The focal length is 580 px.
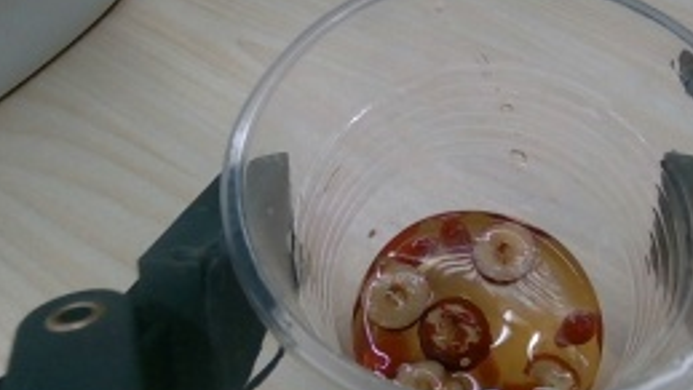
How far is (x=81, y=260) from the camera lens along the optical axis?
18.5cm

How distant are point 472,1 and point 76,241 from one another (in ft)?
0.480

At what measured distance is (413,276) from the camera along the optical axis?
0.388 ft

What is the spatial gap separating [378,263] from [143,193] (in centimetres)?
10.5

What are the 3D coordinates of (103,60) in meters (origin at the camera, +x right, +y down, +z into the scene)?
(-0.093, -0.053, 0.234)

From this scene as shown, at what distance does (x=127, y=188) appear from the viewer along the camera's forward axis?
0.198m

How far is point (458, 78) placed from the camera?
106 millimetres

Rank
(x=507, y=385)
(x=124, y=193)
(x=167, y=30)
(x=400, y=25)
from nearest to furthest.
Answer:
(x=400, y=25)
(x=507, y=385)
(x=124, y=193)
(x=167, y=30)

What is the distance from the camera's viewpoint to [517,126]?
11.2 cm

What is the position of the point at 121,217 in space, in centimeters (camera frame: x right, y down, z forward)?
(-6.9, 0.7, 19.2)

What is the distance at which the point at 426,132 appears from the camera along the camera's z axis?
115mm

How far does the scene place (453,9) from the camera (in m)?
0.096

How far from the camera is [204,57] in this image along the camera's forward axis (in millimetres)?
228

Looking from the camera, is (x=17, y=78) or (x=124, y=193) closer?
(x=124, y=193)

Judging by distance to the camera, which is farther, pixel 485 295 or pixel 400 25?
pixel 485 295

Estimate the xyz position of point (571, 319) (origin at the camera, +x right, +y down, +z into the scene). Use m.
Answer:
(0.048, 0.026, 0.121)

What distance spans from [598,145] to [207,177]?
129mm

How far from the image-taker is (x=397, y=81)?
10.4 cm

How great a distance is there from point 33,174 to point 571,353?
0.583 ft

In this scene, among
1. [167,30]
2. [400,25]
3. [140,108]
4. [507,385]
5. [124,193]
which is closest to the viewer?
[400,25]

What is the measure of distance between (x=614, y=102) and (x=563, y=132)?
13 mm

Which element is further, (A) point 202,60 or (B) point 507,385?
(A) point 202,60

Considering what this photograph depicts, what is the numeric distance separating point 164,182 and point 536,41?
137 mm
